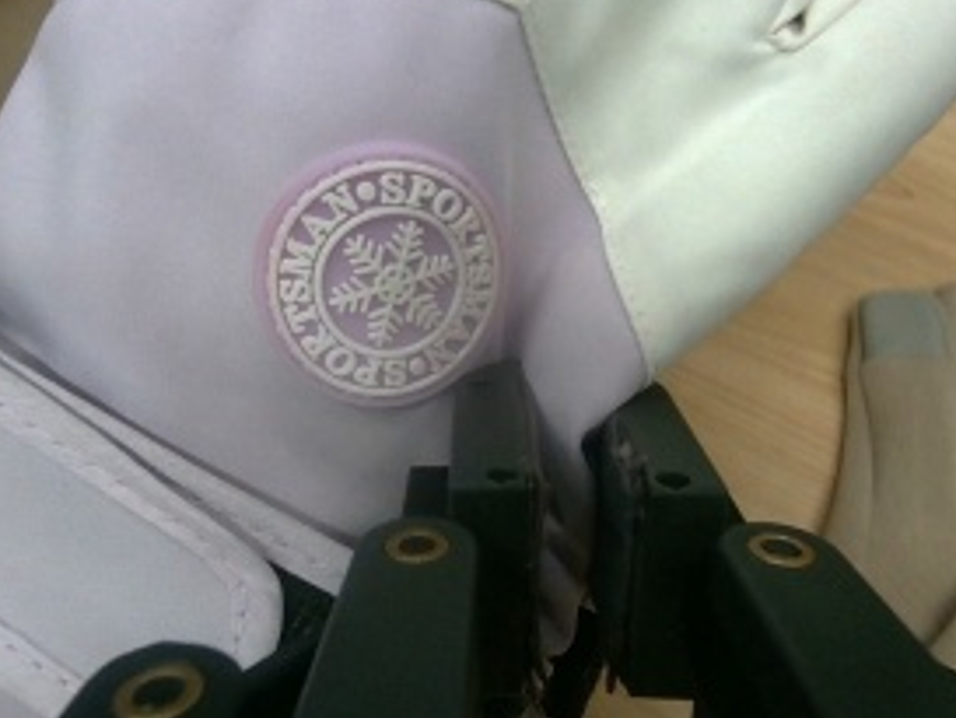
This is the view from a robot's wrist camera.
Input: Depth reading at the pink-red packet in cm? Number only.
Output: Not in the image.
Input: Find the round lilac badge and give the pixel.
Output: [386, 274]
